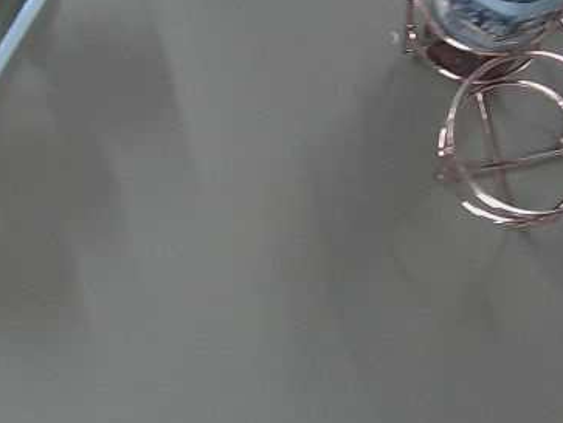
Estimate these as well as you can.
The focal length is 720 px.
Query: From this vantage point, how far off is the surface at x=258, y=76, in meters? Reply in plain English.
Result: The surface at x=258, y=76 is at a depth of 0.497 m.
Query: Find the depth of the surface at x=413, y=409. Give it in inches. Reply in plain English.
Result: The z-distance from the camera to the surface at x=413, y=409 is 18.3 in.
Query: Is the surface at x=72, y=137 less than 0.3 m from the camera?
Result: No
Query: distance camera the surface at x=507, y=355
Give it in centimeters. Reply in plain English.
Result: The surface at x=507, y=355 is at a depth of 45.9 cm.
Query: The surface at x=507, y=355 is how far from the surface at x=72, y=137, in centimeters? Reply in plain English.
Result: The straight-line distance between the surface at x=72, y=137 and the surface at x=507, y=355 is 32.8 cm.
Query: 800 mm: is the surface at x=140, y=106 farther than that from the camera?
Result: No
